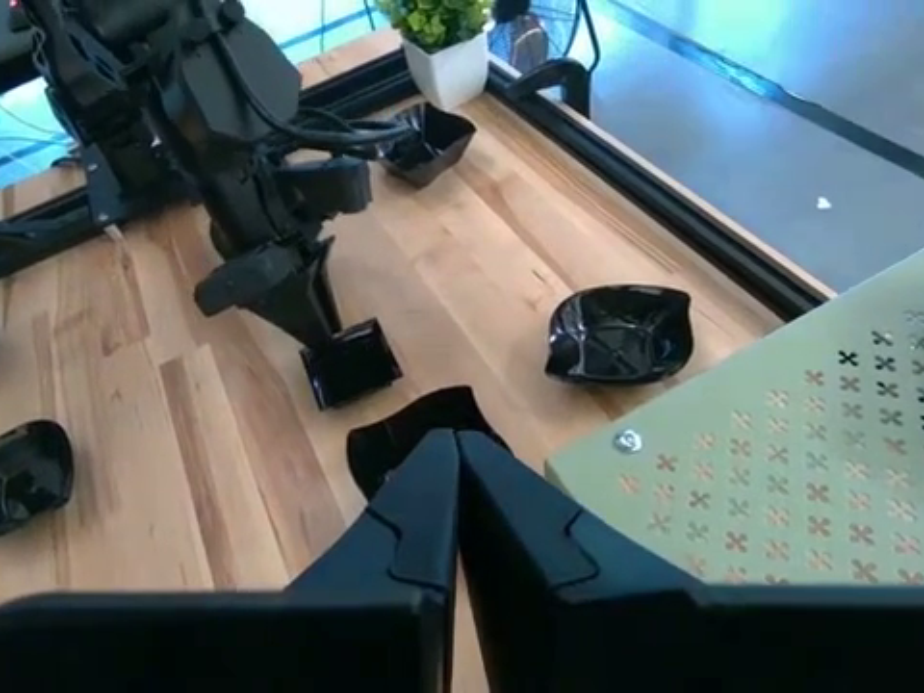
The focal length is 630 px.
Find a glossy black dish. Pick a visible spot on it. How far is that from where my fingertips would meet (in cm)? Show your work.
Where the fingertips would meet: pixel (462, 454), depth ≈ 10.9 cm
Glossy black dish: pixel (618, 326), depth ≈ 42.1 cm
Forward = object depth − fingertip depth = 42.1 − 10.9 = 31.2 cm
Right of the fingertips ≈ 13.5 cm
Down from the fingertips ≈ -3.3 cm
Straight-line distance = √(forward² + right² + down²) = √(31.2² + 13.5² + (-3.3)²) = 34.2 cm
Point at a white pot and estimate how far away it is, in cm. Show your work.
Position in the image: (449, 70)
Edge pixels: (413, 76), (487, 69)
Span in pixels = √((487 − 413)² + (76 − 69)²) = 74 px
Actual span ≈ 7.8 cm
Distance from the camera = focal length × actual span / span in pixels = 630 × 7.8 / 74 = 66.4 cm
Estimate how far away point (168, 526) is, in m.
0.415
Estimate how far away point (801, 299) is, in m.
0.408
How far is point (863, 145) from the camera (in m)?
1.760
